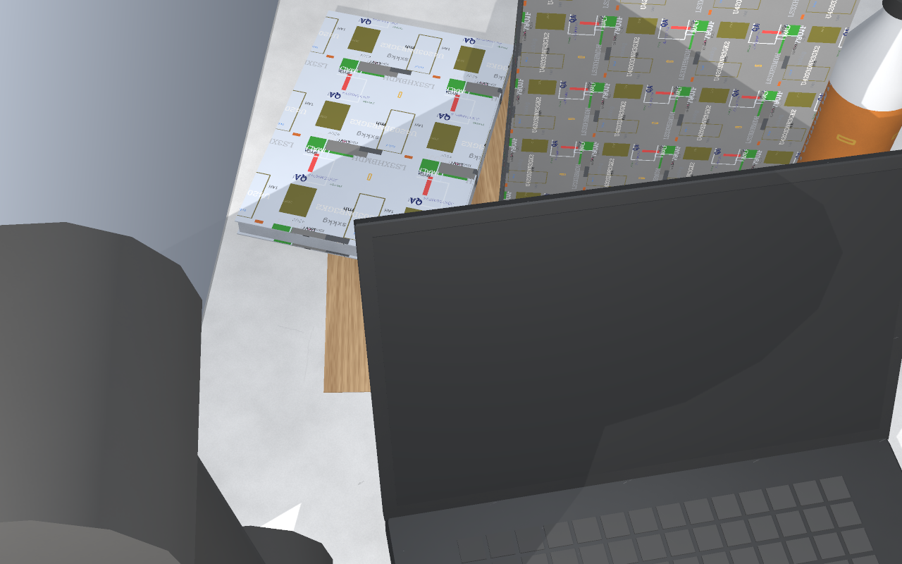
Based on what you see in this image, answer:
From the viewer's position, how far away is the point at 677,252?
28.45 inches

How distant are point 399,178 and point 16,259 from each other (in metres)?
0.592

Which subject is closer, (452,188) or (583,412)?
(583,412)

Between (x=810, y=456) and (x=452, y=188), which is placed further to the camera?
(x=452, y=188)

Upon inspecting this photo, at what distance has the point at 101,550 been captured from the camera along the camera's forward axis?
33.6 centimetres

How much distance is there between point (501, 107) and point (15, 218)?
0.412 m

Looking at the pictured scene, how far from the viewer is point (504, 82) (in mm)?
1016

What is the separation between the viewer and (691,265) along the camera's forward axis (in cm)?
72.9

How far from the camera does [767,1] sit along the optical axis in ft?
2.283

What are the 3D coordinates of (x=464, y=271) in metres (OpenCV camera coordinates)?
(0.008, -0.006, 0.702)

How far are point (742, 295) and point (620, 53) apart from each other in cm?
16.7

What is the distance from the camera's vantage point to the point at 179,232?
153.4cm

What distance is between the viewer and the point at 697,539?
0.779 meters

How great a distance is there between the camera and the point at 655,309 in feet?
2.428

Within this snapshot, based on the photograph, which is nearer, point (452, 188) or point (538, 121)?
point (538, 121)

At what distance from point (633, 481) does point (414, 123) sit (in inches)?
13.79

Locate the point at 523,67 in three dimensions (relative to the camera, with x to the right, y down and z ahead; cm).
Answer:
(4.5, -13.2, 74.5)
